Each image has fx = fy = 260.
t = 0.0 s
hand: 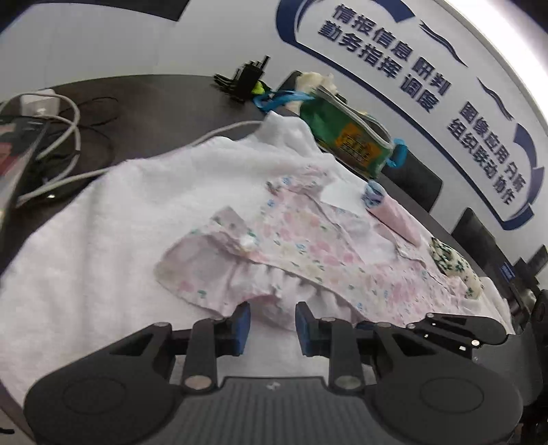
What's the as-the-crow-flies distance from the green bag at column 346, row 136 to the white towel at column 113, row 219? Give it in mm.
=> 658 millimeters
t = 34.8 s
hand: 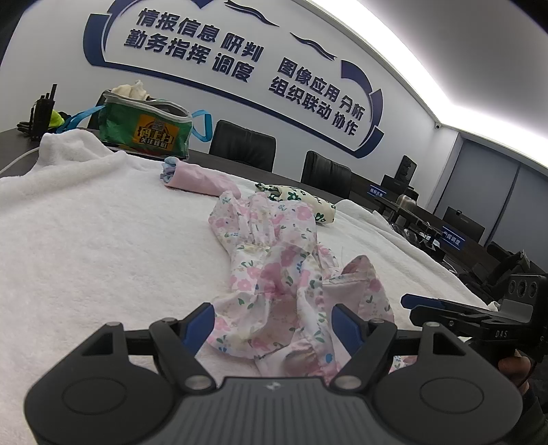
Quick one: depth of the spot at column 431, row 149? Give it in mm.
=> 3705 millimeters
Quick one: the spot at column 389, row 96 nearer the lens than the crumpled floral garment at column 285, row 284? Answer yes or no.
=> no
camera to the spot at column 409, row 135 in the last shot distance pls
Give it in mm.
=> 3512 millimeters
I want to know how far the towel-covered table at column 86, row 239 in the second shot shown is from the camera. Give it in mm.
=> 203 millimeters
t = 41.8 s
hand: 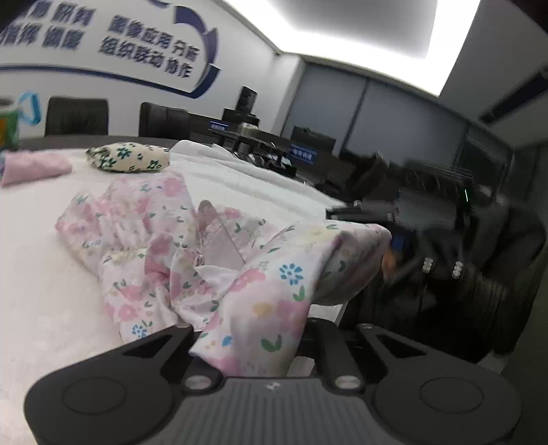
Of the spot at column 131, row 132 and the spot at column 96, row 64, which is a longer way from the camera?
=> the spot at column 131, row 132
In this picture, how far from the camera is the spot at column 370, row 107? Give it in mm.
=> 3609 millimeters
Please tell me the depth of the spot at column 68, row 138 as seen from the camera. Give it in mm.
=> 631 millimeters
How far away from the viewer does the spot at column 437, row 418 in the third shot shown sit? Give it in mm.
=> 40 millimeters
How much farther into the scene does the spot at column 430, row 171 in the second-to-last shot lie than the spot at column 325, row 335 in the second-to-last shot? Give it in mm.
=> 3641 millimeters
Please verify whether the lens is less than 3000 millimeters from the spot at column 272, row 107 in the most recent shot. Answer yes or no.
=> no
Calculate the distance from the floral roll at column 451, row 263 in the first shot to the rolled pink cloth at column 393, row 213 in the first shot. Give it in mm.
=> 185 millimeters
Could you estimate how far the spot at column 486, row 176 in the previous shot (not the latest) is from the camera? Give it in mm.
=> 3013 millimeters
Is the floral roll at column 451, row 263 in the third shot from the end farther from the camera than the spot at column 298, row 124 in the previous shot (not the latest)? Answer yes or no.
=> no
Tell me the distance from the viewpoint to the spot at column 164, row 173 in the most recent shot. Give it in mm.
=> 506 millimeters
